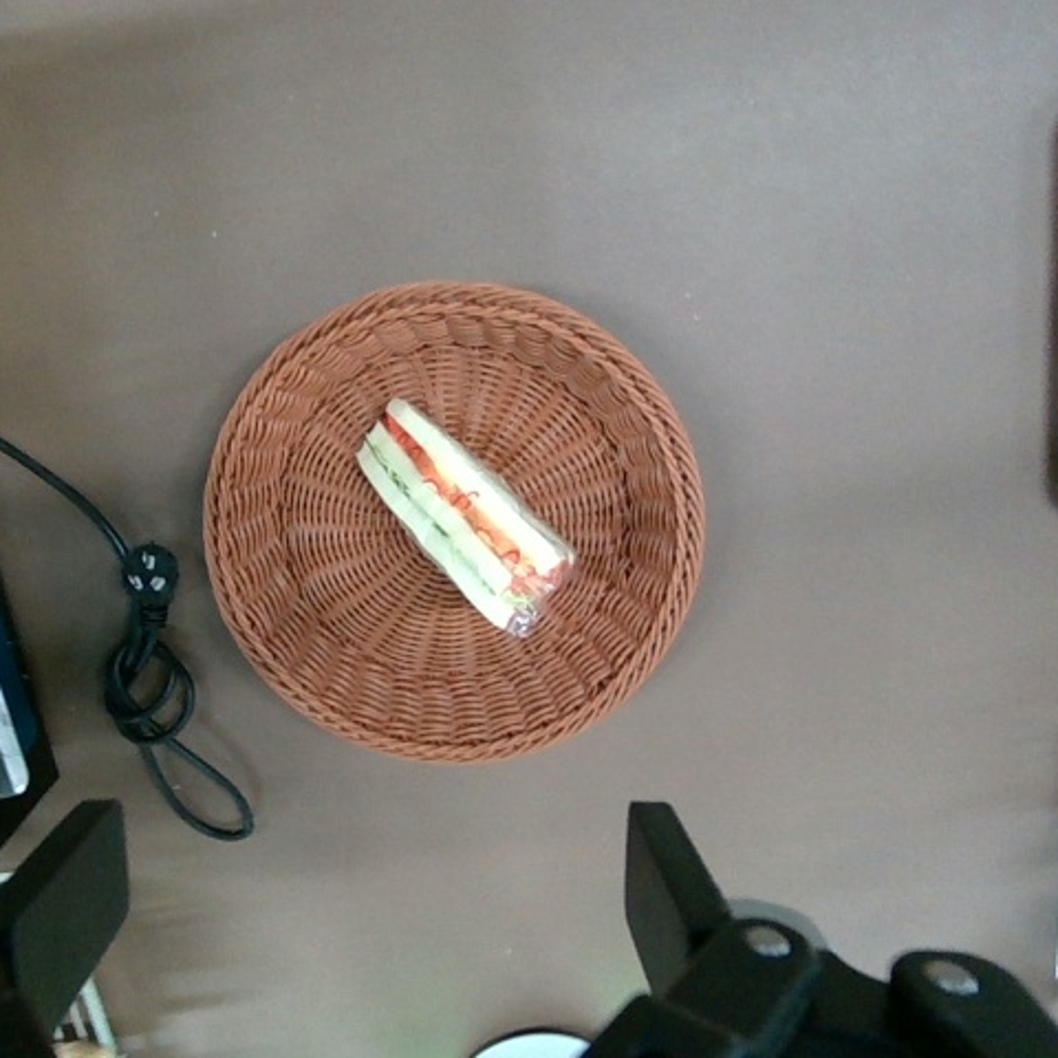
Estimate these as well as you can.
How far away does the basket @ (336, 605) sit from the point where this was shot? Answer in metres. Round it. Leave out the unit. 0.57
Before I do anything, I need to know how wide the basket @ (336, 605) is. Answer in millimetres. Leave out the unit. 295
